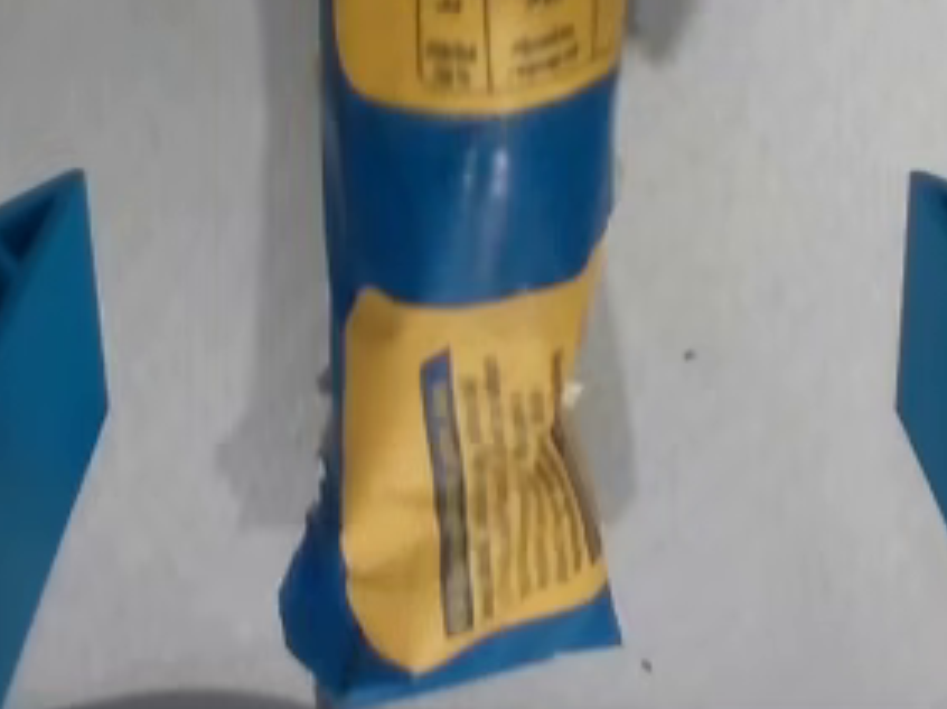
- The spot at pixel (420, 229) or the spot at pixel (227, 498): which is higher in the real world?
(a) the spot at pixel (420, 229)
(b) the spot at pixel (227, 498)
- a
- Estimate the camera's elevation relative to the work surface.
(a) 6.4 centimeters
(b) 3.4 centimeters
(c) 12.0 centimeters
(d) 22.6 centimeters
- d
